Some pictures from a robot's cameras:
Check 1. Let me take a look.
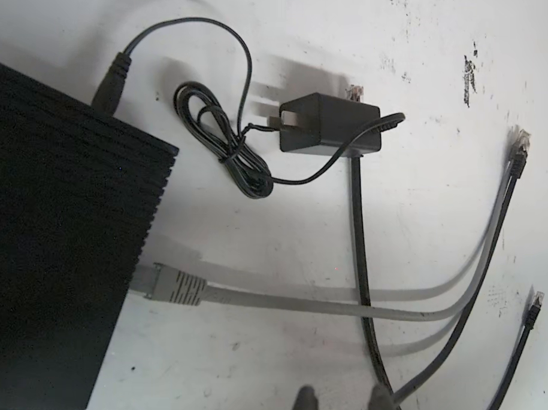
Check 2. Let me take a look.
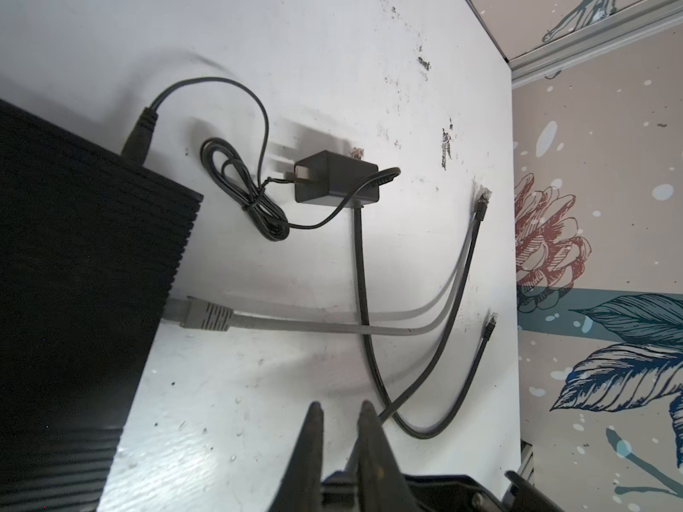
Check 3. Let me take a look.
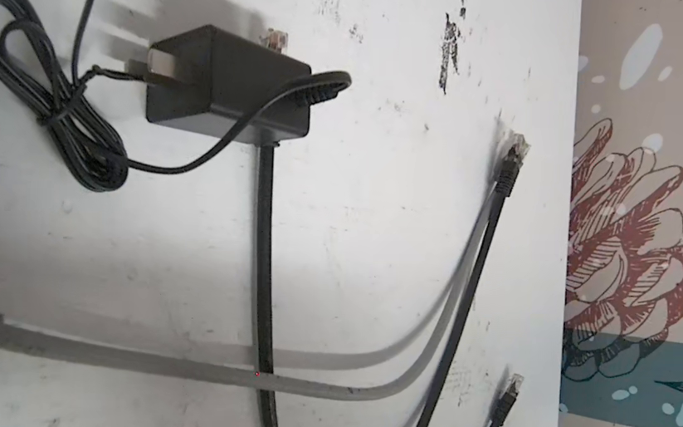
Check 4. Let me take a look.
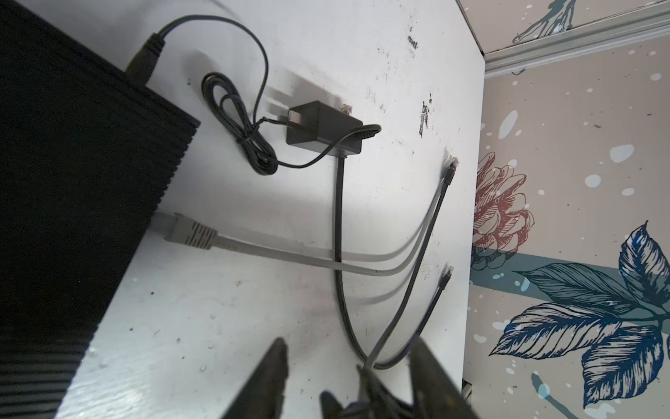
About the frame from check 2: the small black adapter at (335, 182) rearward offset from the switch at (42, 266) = 80 mm
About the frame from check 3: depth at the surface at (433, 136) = 363 mm
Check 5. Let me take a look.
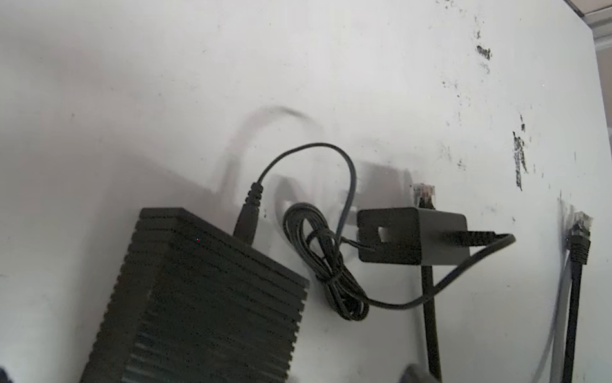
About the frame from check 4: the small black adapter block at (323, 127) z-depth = 175 mm
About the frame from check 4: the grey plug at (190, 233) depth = 138 mm
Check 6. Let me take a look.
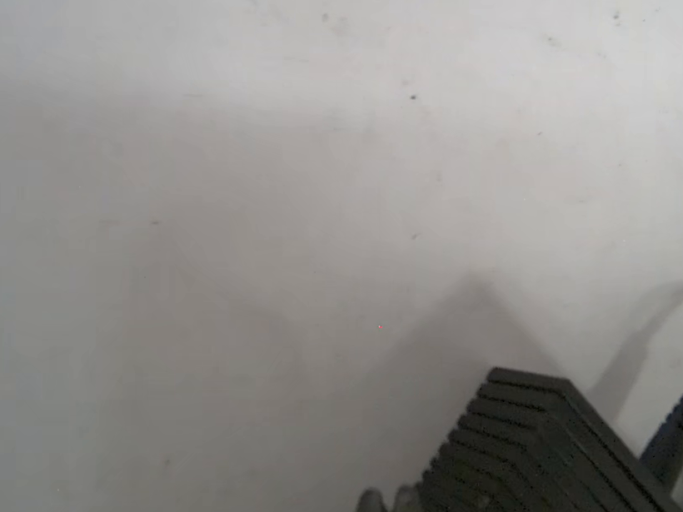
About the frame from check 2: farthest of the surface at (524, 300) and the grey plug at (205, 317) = the surface at (524, 300)
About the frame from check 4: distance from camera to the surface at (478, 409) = 599 mm
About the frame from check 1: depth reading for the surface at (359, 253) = 256 mm
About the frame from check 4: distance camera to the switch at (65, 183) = 98 mm
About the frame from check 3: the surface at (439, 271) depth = 373 mm
